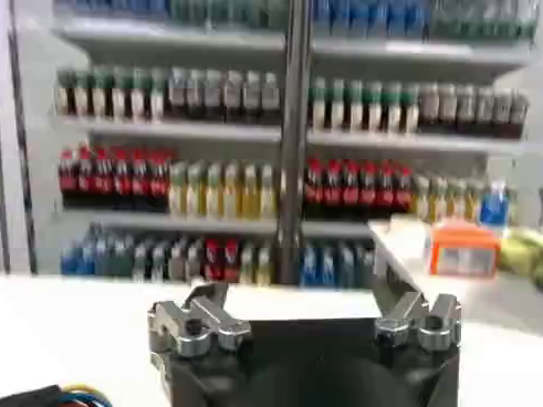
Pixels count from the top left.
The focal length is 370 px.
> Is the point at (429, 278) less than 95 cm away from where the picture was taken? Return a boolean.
true
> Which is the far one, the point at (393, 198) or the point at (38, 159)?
the point at (38, 159)
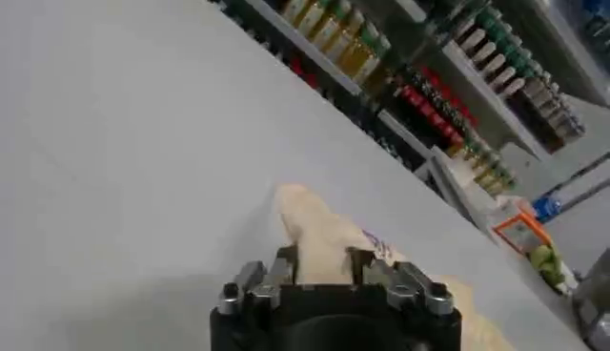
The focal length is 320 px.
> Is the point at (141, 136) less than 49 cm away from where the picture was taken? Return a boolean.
true
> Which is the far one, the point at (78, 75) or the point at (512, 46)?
the point at (512, 46)
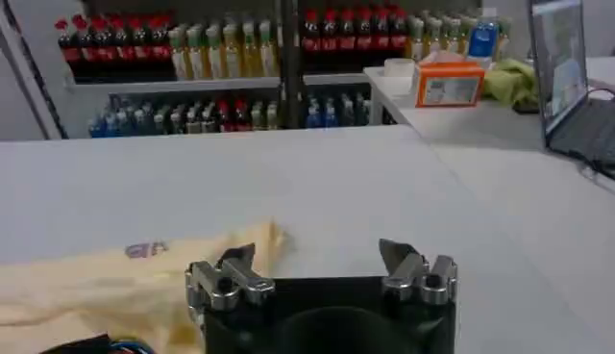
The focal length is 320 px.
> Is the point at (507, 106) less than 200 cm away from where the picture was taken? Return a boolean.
true
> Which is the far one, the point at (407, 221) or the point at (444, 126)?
the point at (444, 126)
